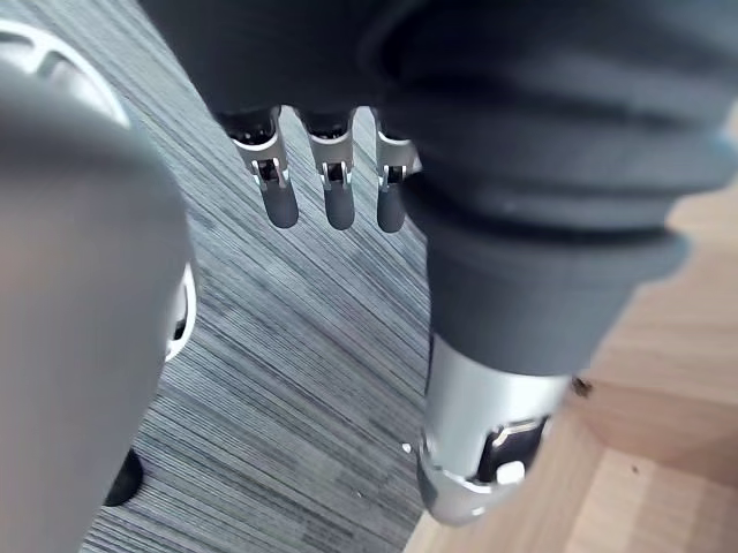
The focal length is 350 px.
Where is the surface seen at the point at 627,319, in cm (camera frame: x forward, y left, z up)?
(48.0, -34.1, -4.6)

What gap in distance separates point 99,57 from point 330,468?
721 millimetres

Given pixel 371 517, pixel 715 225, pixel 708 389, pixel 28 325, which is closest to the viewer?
pixel 28 325

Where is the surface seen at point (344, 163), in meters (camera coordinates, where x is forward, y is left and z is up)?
(0.128, 0.013, 0.045)

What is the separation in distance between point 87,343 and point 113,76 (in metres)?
0.563

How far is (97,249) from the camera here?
11.9cm

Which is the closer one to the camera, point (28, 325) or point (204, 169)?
point (28, 325)

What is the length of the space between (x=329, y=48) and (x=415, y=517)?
80.4 centimetres

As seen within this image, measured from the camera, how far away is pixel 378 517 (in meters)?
0.649

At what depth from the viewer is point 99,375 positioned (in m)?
0.127

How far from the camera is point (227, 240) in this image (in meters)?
0.554

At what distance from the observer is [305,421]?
0.594m

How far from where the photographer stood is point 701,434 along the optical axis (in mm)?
539

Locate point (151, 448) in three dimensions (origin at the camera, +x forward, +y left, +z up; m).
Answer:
(0.491, 0.320, -0.228)

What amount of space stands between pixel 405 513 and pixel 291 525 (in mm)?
225

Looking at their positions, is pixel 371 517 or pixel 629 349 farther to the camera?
pixel 371 517

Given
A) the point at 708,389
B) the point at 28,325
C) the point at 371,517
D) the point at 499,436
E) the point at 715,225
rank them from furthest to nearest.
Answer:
the point at 371,517, the point at 708,389, the point at 715,225, the point at 28,325, the point at 499,436

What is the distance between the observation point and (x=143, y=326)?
0.145m

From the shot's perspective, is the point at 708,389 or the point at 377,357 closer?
the point at 708,389

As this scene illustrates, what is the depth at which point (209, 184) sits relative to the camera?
1.789ft

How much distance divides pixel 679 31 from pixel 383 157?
0.109 meters

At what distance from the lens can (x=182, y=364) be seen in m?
0.515

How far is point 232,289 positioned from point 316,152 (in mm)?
485
